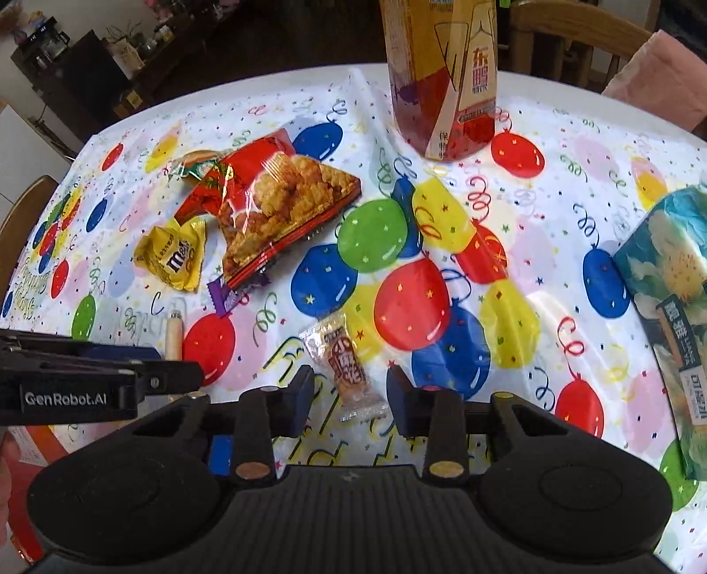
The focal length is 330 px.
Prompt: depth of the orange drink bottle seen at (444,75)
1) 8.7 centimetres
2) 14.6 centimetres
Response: 2)

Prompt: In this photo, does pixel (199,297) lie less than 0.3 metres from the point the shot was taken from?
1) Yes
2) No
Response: 1)

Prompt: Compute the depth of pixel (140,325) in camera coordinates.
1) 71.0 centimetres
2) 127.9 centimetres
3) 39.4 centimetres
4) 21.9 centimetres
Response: 4)

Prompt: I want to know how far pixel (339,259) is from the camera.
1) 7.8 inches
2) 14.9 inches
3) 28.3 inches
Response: 1)

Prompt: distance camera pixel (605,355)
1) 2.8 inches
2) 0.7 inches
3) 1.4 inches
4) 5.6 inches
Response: 4)

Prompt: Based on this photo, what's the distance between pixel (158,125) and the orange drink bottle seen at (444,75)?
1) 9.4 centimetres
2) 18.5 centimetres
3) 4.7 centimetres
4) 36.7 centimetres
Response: 4)

